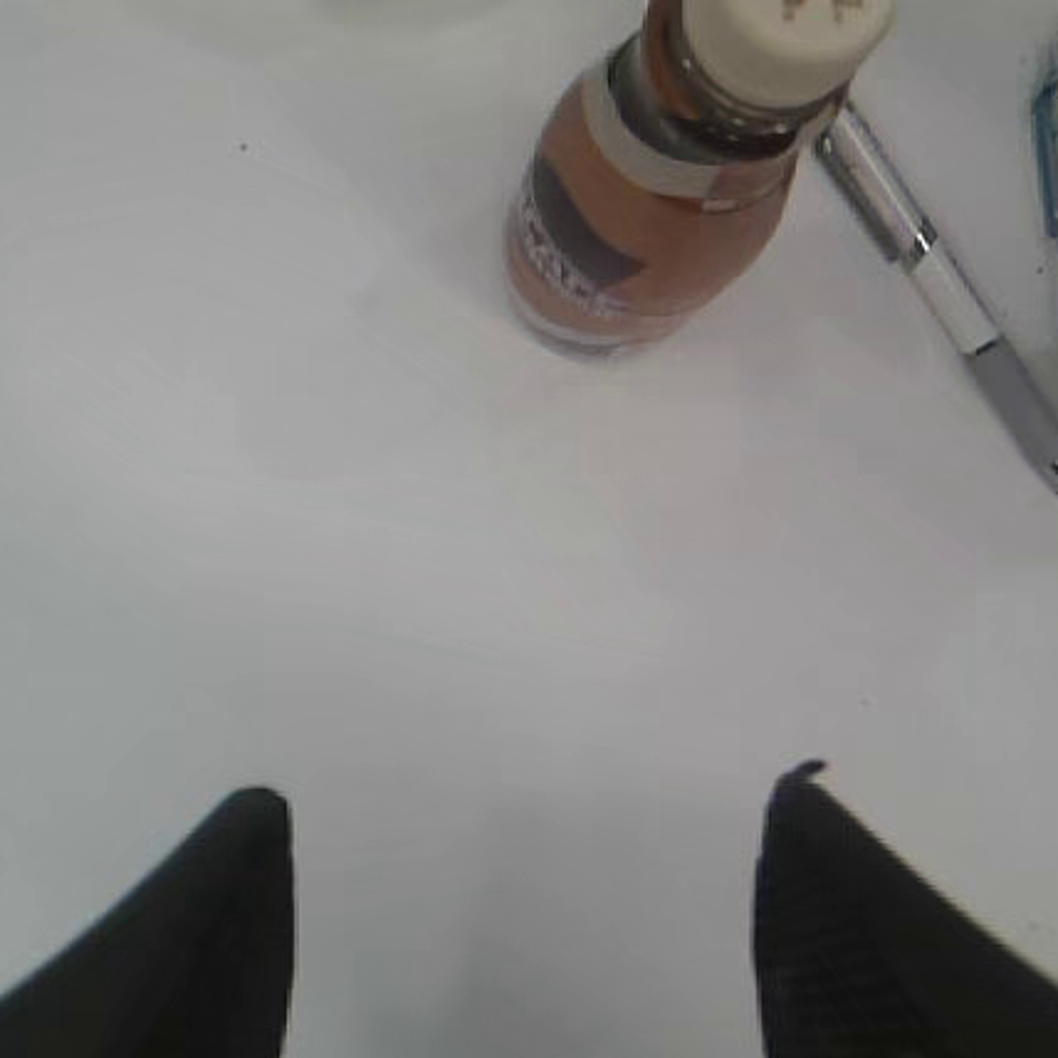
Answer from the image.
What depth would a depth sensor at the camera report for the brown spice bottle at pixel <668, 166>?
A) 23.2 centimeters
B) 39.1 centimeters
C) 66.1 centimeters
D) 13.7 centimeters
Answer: A
